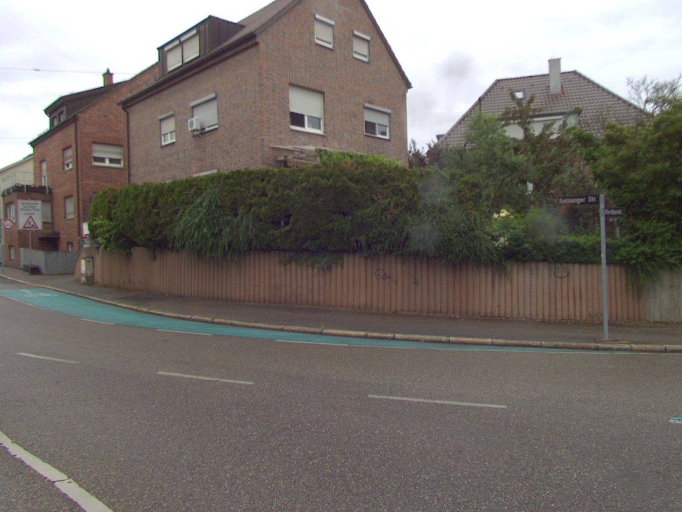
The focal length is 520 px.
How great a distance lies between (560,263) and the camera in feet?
47.0

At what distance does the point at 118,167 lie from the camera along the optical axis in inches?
1203

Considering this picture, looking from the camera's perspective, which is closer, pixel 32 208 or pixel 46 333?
pixel 46 333

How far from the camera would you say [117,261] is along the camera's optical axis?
2020 centimetres

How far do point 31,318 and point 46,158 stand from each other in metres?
24.6

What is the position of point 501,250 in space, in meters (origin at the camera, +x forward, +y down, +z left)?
(14.16, -0.15, -4.36)

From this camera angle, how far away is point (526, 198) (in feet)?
73.3

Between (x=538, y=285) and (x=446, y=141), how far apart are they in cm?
1668

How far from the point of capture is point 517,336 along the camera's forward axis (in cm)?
1080

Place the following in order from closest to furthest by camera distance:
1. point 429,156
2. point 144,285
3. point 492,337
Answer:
point 492,337 → point 144,285 → point 429,156

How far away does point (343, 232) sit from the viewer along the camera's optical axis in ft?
47.2

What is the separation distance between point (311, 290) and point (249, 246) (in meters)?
2.31

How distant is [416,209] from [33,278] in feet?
75.9

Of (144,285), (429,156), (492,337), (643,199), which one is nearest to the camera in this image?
(492,337)

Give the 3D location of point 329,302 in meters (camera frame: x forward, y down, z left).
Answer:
(14.99, 1.32, 0.34)

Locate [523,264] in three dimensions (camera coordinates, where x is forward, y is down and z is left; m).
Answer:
(14.32, 0.22, -5.00)

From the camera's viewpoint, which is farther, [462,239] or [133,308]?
[133,308]

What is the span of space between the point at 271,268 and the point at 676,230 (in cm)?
1135

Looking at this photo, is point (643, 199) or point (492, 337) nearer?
point (492, 337)

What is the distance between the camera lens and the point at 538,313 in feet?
46.8

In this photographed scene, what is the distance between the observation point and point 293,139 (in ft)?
62.1

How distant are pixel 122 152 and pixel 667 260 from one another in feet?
92.1

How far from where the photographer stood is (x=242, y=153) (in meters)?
18.6
